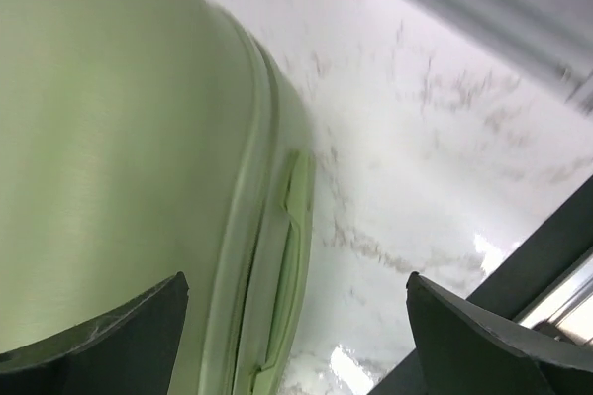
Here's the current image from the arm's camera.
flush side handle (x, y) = x=282, y=280
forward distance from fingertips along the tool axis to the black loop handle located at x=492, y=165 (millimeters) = Not in the image
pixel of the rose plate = Not in frame
